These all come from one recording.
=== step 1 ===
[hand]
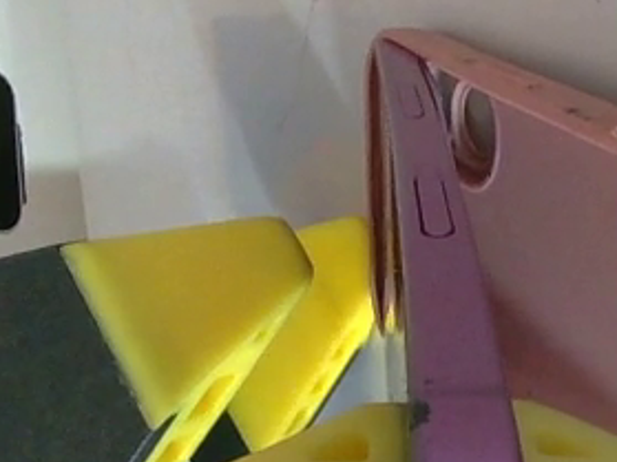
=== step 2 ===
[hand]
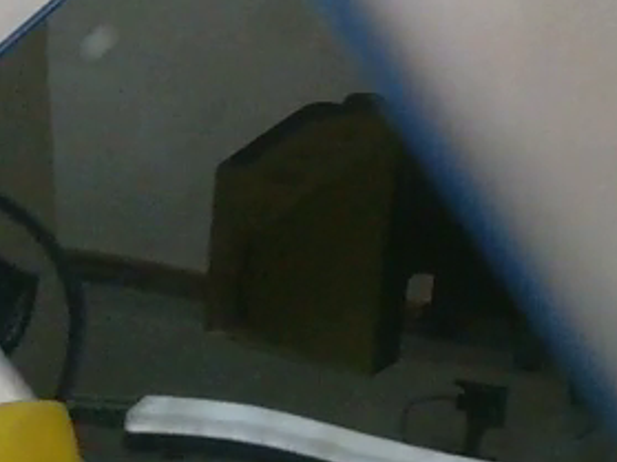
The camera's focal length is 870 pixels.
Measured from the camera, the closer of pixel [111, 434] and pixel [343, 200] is pixel [343, 200].
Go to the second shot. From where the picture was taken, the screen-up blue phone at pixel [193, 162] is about 115mm away.
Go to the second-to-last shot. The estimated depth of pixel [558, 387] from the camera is 142mm.
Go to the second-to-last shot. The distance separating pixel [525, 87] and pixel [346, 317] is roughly 89mm.
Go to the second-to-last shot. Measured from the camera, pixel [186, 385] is 152mm away.
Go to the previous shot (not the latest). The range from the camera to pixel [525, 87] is 142mm.
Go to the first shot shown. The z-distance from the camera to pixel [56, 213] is 679mm.
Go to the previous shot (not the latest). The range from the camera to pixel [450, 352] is 74mm.
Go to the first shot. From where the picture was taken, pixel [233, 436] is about 219mm away.
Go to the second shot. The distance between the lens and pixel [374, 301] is 113mm.
